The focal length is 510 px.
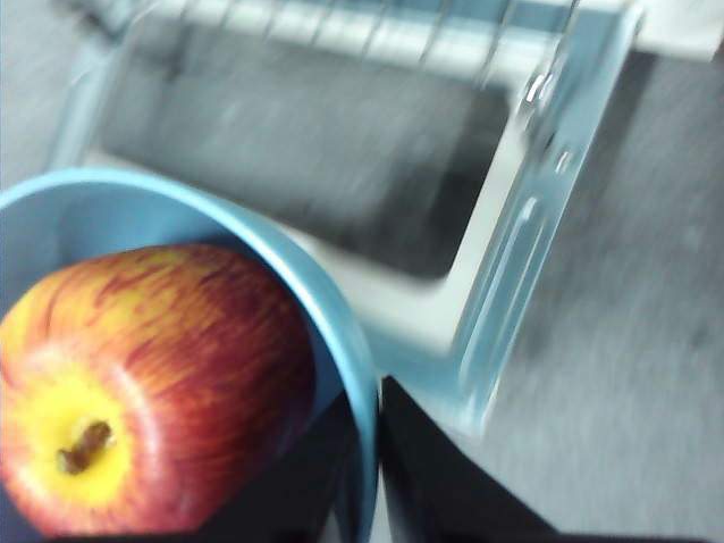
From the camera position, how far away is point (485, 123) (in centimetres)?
24.5

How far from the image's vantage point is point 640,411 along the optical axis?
0.685 feet

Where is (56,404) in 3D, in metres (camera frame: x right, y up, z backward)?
(-0.061, -0.027, -0.103)

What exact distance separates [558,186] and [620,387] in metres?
0.089

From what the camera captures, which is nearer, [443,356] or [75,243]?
[75,243]

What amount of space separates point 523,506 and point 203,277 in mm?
74

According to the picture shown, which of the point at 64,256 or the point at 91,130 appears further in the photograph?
the point at 91,130

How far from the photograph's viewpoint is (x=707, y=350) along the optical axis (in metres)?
0.202

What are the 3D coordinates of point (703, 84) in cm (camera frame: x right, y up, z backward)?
(14.1, 7.7, -21.0)

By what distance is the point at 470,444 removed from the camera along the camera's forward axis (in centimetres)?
23.5

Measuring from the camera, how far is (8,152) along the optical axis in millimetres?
383

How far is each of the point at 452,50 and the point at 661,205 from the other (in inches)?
4.80

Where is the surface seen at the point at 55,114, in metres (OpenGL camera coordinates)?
(-0.217, 0.111, -0.367)

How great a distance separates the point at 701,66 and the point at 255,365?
8.68 inches

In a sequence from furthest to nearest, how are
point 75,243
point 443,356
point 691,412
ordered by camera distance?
point 443,356, point 691,412, point 75,243

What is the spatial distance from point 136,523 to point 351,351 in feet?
0.180

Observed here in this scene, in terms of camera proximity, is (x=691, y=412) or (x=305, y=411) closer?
(x=305, y=411)

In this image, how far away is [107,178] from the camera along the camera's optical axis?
108mm

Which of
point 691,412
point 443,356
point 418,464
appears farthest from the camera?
point 443,356

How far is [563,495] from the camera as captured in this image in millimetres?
218

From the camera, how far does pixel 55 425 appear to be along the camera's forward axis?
4.15 inches

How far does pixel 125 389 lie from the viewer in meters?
0.096

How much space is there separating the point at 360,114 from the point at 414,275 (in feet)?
0.301
